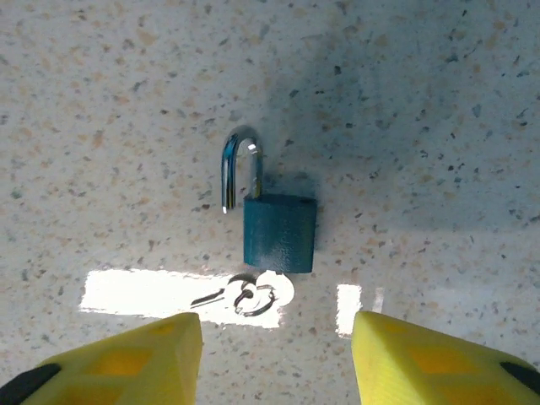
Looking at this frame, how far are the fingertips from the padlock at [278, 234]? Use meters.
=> Roughly 0.029 meters.
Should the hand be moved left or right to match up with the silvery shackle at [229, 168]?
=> Left.
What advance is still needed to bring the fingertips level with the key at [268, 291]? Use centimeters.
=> Roughly 3.2 centimeters.
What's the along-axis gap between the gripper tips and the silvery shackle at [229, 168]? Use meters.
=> Roughly 0.032 meters.
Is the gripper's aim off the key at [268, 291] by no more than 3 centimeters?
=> Yes.
